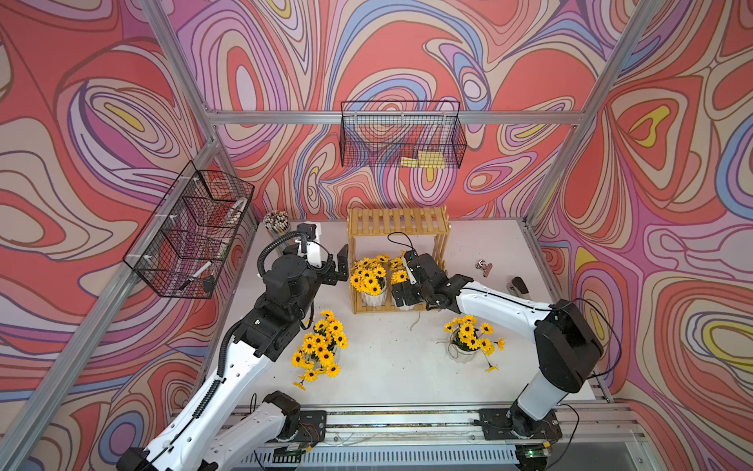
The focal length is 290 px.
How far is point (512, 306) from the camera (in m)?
0.532
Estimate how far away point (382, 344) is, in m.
0.894
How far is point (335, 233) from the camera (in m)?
0.807
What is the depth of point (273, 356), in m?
0.479
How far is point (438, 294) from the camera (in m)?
0.661
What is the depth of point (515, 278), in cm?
98.3
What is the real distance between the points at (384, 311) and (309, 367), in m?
0.308
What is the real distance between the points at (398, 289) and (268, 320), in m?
0.405
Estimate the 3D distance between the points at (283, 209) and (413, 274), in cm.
73.9
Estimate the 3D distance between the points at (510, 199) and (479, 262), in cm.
34.4
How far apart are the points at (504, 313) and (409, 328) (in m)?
0.436
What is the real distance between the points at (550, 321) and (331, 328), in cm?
50.0
